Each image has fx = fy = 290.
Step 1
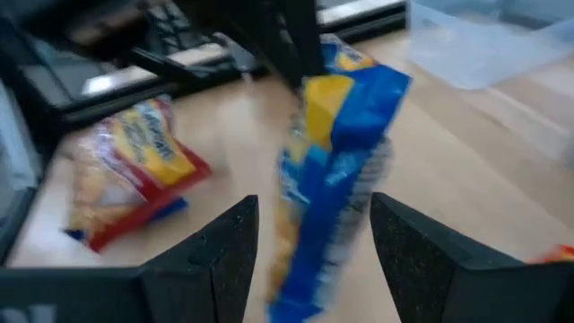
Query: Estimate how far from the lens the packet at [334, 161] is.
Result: Somewhere near 0.096 m.
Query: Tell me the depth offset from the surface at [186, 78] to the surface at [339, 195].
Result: Depth difference is -0.351 m.
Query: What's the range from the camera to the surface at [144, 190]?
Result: It's about 0.253 m away.
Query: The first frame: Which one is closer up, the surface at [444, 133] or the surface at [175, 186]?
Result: The surface at [175, 186] is in front.
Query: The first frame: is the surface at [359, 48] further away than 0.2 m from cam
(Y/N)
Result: Y
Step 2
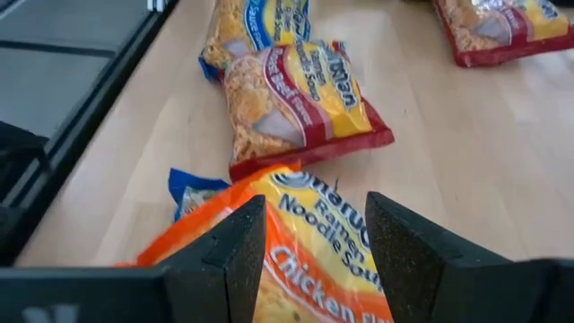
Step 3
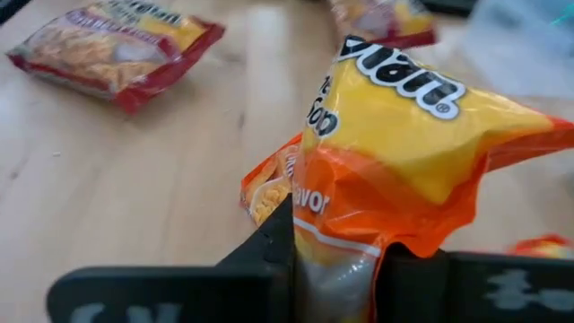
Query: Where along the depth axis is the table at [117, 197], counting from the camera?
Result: It's roughly 0.181 m from the lens.
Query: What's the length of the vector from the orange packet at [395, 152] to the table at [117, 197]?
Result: Straight line: 0.177 m.
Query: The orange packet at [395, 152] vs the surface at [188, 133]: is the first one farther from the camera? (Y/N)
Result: N
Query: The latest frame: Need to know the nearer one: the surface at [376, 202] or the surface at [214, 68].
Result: The surface at [376, 202] is closer to the camera.
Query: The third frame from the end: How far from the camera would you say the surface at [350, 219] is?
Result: 0.106 m.
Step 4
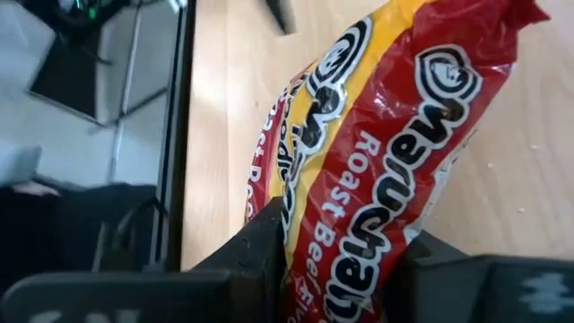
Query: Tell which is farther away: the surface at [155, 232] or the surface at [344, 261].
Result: The surface at [155, 232] is the more distant one.
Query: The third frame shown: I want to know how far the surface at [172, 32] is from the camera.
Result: About 0.237 m.
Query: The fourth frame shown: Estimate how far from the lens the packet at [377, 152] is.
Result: Close to 0.061 m.
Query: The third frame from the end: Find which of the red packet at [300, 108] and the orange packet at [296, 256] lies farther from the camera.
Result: My answer is the red packet.
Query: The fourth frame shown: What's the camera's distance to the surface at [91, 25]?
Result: That's 0.452 m.
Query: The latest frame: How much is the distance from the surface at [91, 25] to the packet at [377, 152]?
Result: 0.551 m or so.
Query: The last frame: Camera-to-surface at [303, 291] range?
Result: Roughly 0.071 m.
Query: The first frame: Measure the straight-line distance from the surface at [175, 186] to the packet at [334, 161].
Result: Somewhere around 0.203 m.
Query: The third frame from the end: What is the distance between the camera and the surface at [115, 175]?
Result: I'd say 0.217 m.
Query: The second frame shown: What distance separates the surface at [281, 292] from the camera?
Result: I'd say 0.111 m.
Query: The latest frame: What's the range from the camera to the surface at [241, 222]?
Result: That's 0.185 m.
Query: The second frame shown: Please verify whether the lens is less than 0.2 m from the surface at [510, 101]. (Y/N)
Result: N
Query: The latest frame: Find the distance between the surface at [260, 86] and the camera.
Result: The camera is 0.218 m from the surface at [260, 86].
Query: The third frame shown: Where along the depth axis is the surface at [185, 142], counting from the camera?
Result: Around 0.218 m.
